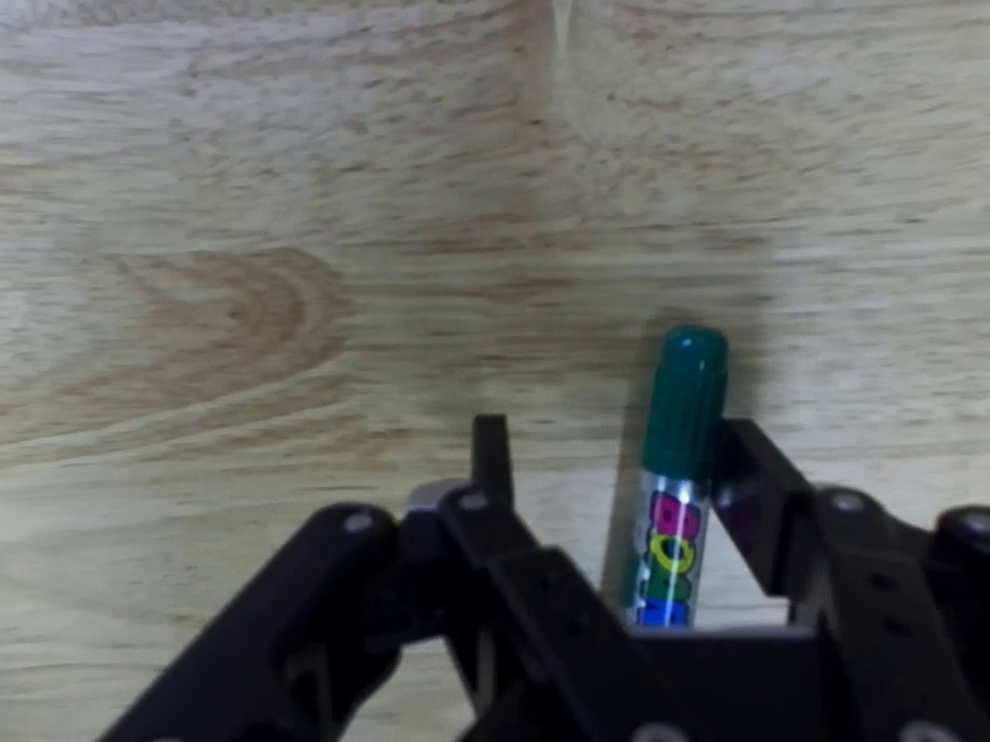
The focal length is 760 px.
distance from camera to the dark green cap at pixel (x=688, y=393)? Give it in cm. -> I'd say 16.9 cm.
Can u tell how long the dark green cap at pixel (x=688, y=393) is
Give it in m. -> It comes to about 0.035 m.
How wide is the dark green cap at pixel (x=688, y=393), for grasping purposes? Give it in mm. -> That'd be about 16 mm.
